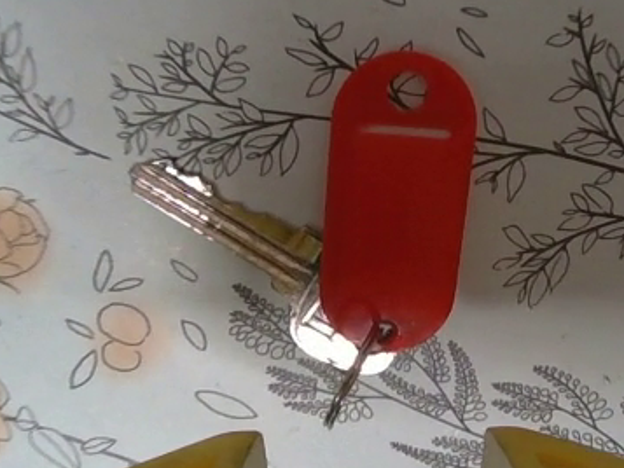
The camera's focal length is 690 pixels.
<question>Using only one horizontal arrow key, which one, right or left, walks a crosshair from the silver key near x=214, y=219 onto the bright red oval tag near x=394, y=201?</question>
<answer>right</answer>
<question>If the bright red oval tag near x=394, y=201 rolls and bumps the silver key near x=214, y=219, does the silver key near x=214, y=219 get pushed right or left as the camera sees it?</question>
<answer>left</answer>
